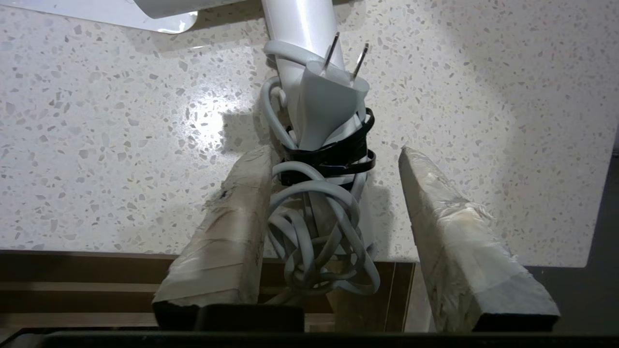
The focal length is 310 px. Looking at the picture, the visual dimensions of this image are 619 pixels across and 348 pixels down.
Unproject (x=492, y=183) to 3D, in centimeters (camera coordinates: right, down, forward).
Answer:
(13.5, 0.7, 23.1)

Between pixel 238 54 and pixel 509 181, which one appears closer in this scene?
pixel 238 54

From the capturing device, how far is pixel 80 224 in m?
0.18

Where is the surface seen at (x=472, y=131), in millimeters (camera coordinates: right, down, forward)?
(116, -30, 222)

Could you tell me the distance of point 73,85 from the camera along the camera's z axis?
168 millimetres

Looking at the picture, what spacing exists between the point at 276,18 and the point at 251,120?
0.200 ft

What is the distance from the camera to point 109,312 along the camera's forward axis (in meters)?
0.59

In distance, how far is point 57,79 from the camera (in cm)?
16.6

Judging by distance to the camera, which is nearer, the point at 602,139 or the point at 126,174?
the point at 126,174

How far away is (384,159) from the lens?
209mm

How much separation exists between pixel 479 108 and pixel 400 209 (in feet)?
0.30

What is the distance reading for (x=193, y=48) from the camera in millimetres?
181

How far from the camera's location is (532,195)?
9.48 inches

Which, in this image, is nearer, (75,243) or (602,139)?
(75,243)

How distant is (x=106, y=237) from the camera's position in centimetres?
18.0

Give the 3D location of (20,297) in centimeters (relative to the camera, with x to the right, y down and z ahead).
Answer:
(-55.7, 23.9, 59.7)

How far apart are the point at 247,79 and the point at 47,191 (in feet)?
0.42

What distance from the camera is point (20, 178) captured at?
0.548 feet

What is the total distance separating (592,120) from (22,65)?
37.8 cm

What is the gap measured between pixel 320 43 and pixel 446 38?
4.05 inches

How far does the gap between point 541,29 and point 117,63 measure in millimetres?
278
